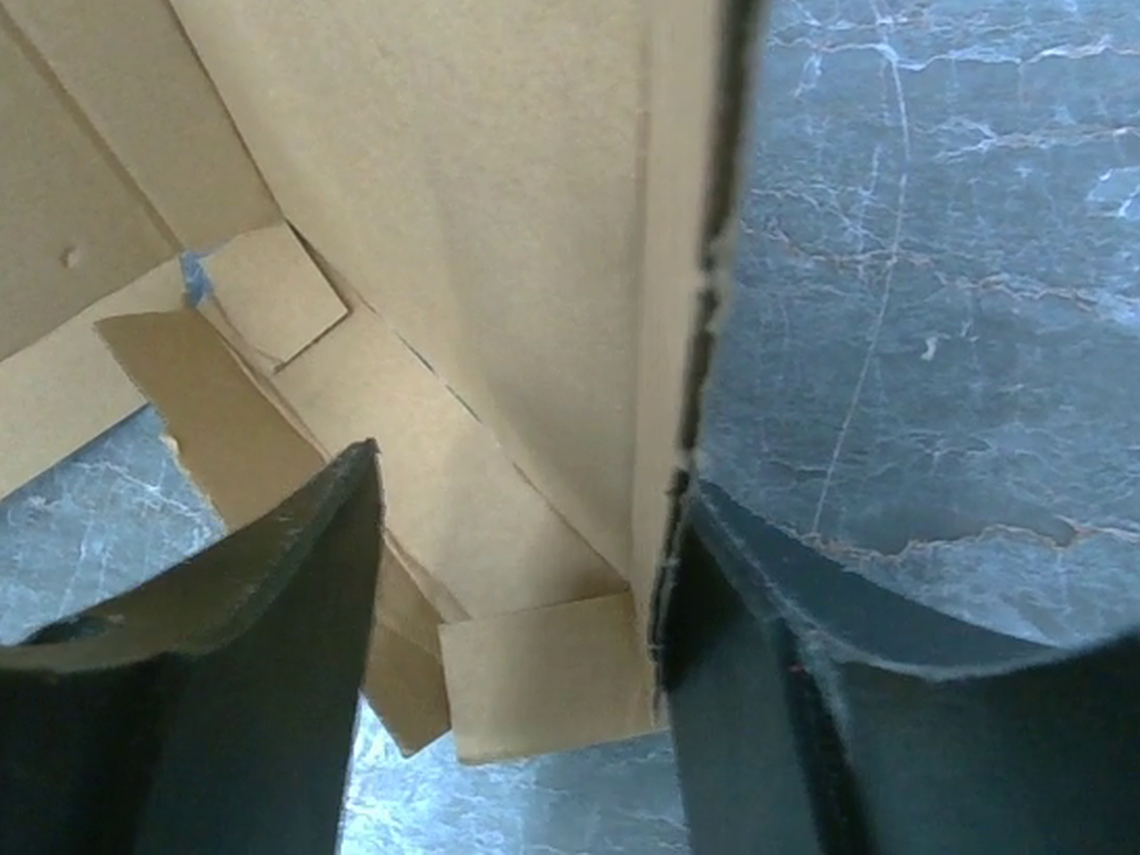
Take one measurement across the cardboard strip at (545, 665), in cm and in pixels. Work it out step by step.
Real span ≈ 2.5 cm
Edge pixels: (535, 611), (561, 750)
Apparent span = √((561 − 535)² + (750 − 611)²) = 141 px
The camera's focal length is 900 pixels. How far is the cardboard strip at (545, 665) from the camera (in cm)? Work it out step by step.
Depth = focal length × real span / apparent span = 900 × 2.5 / 141 = 16.0 cm
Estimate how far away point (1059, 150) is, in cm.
19.1
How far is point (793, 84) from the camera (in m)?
0.21
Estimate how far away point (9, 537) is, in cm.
23.0
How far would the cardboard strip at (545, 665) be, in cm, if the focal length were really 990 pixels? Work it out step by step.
Depth = focal length × real span / apparent span = 990 × 2.5 / 141 = 17.6 cm
